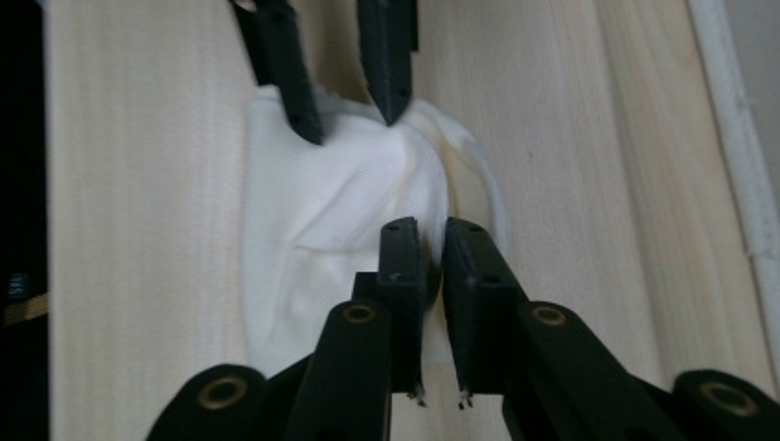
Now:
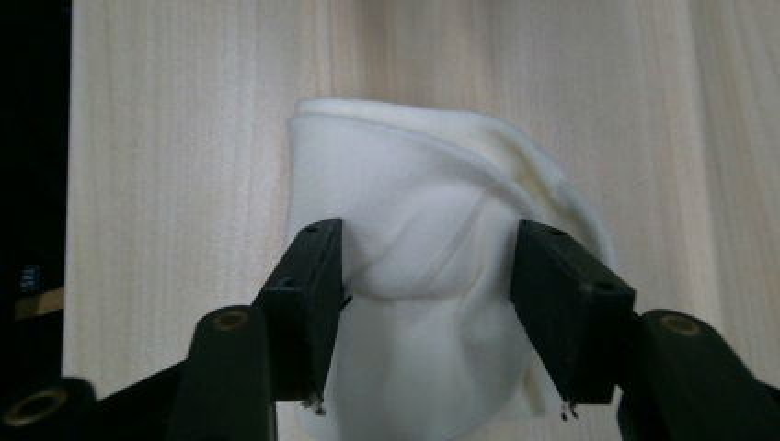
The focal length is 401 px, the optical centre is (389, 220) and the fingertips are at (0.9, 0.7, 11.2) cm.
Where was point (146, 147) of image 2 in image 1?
[119, 138]
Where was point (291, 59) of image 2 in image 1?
[245, 54]
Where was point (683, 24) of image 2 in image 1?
[590, 14]
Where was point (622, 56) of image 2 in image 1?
[539, 43]
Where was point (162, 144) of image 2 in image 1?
[134, 134]
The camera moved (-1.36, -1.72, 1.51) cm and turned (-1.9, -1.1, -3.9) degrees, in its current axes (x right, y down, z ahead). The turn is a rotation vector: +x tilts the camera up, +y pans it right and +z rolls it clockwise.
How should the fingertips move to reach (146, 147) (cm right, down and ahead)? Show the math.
In image 1: (119, 138)
Lens distortion: small
Corrected for the turn = (119, 138) rotated by (1.9, 1.1, 3.9) degrees = (135, 107)
Parallax in y = 107 - 147 = -40 px
Pixels from centre = 107 - 220 = -113 px
Depth = (focal length * move down - pixels from centre * move ahead) / parallax = (401 * (-1.72) - (-113) * 1.51) / (-40) = (-689.72 - (-170.63)) / (-40) = -519.09 / (-40) = 13.0 cm
Right of the camera = (x - centre x) * depth / focal length = (146 - 389) * 13.0 / 401 = -7.9 cm
Down from the camera = (y - centre y) * depth / focal length = (147 - 220) * 13.0 / 401 = -2.4 cm
From the fingertips = (right, down, depth) - fingertips = (-7.9, -2.4, 13.0) - (0.9, 0.7, 11.2) = (-8.8, -3.1, 1.8) cm
Would the fingertips close on that exact spot? no
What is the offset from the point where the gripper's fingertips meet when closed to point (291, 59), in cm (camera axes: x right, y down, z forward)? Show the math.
In image 1: (245, 54)
Lens distortion: small
Corrected for the turn = (245, 54) rotated by (1.9, 1.1, 3.9) degrees = (264, 30)
Parallax in y = 30 - 59 = -29 px
Pixels from centre = 30 - 220 = -190 px
Depth = (focal length * move down - pixels from centre * move ahead) / parallax = (401 * (-1.72) - (-190) * 1.51) / (-29) = (-689.72 - (-286.9)) / (-29) = -402.82 / (-29) = 13.9 cm
Right of the camera = (x - centre x) * depth / focal length = (291 - 389) * 13.9 / 401 = -3.4 cm
Down from the camera = (y - centre y) * depth / focal length = (59 - 220) * 13.9 / 401 = -5.6 cm
From the fingertips = (right, down, depth) - fingertips = (-3.4, -5.6, 13.9) - (0.9, 0.7, 11.2) = (-4.3, -6.3, 2.7) cm
Would the fingertips close on that exact spot? no
